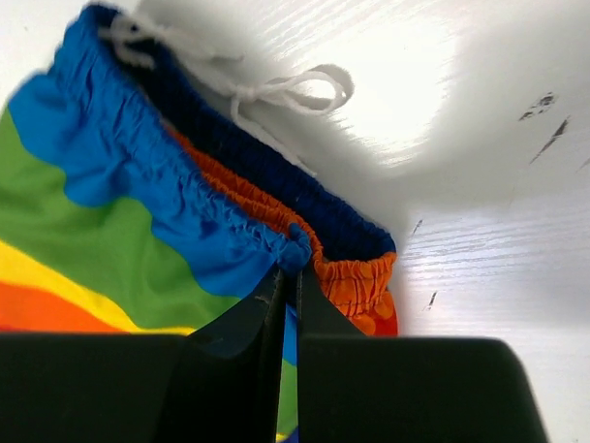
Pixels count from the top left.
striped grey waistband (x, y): Not visible
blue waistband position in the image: (x=183, y=194)
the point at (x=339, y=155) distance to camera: 15.5 centimetres
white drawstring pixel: (x=270, y=87)
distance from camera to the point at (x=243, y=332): 8.1 centimetres
